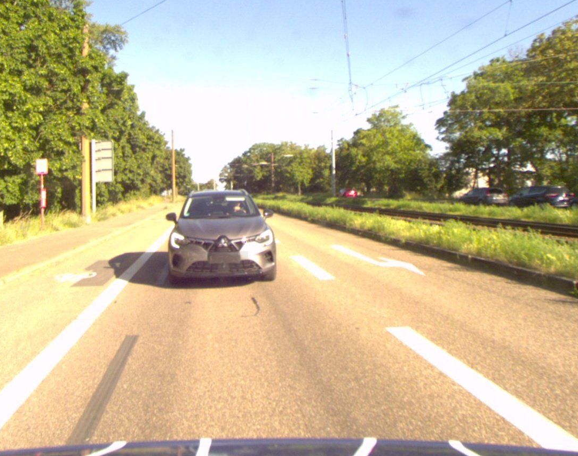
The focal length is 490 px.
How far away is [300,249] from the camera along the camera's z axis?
13.6 metres

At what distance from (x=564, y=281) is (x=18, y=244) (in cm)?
1487

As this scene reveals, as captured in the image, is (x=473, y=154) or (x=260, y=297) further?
(x=473, y=154)

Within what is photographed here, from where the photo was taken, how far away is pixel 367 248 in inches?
544

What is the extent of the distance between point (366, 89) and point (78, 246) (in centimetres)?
1754

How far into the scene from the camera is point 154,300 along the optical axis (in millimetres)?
7542

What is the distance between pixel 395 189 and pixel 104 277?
64.6 metres

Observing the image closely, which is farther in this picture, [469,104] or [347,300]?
[469,104]

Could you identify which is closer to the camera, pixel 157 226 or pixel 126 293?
pixel 126 293

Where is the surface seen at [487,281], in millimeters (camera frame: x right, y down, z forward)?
(3226, 885, 9057)

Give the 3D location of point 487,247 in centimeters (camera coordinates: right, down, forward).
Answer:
(388, 36, 1084)

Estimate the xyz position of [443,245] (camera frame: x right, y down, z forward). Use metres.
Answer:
(3.26, 0.36, 11.61)

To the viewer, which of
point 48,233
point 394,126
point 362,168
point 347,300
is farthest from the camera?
point 362,168

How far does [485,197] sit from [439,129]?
38.8ft

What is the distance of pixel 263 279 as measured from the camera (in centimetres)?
796

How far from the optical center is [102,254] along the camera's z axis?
43.3 feet

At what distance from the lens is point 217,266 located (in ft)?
24.6

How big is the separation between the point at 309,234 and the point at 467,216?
11377 mm

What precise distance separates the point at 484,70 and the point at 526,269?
4284 cm

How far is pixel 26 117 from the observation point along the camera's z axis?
12512mm

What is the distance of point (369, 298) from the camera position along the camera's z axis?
765 centimetres

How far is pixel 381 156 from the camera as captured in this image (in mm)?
70510

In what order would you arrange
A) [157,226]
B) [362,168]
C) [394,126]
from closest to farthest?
[157,226]
[394,126]
[362,168]
